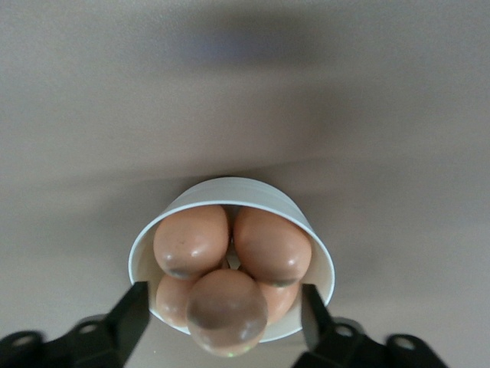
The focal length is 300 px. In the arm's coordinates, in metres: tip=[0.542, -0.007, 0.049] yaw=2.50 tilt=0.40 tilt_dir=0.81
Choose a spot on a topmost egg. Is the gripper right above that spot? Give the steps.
Topmost egg: at (227, 310)
Spot straight below the gripper: (227, 293)
Gap right in the picture ≈ 0.003 m
Gap up in the picture ≈ 0.008 m (as if seen from straight overhead; perspective puts the point's pixel below the landing spot)
Picture right, in the arm's axes = (cos(yaw), sin(yaw)) = (cos(2.50), sin(2.50)) = (-0.801, 0.598)
Picture up, in the arm's axes = (-sin(yaw), cos(yaw)) = (-0.598, -0.801)
Move = gap right × picture right + gap up × picture up = 0.003 × (-0.801, 0.598) + 0.008 × (-0.598, -0.801) = (-0.007, -0.005) m
Target = tip + move = (0.542, -0.007) + (-0.007, -0.005) = (0.535, -0.012) m
Length of the move = √((-0.007)² + (-0.005)²) = 0.009 m
Lined up (within 0.02 m)? 0.009 < 0.02, so yes
